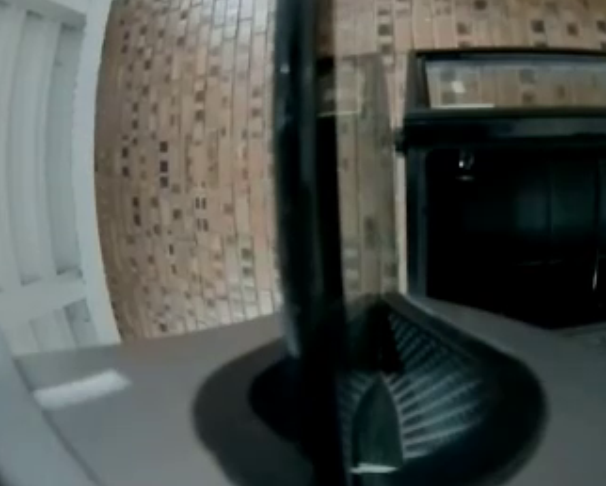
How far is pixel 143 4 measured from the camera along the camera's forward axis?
2.909 feet

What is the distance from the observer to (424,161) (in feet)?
1.204

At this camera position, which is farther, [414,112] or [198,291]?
[198,291]

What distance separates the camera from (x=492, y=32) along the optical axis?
497mm

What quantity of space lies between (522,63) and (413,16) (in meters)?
0.338

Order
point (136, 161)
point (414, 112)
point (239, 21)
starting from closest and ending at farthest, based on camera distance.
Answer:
1. point (414, 112)
2. point (239, 21)
3. point (136, 161)

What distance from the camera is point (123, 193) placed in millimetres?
1122

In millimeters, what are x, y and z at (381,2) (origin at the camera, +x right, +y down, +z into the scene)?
(187, -659, 581)

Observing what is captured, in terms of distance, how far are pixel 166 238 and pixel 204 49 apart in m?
0.684

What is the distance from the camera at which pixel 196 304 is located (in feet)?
3.628

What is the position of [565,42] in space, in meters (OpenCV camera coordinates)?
(0.698, -0.512, 0.420)

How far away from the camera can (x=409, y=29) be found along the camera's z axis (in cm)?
57.9

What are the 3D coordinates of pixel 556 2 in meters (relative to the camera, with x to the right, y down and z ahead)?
(0.680, -0.636, 0.387)

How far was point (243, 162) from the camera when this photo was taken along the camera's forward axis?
0.876m

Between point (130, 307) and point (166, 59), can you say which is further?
point (130, 307)

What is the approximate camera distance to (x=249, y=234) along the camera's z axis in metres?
0.936

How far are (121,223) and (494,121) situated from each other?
1343 mm

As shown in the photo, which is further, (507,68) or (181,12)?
(181,12)

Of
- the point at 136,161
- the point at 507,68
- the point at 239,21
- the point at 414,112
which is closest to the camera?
the point at 414,112

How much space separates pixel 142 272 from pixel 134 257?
0.223 feet

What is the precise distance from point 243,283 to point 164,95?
720mm

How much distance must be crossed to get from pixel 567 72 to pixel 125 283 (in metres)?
1.720

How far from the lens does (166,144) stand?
0.976m
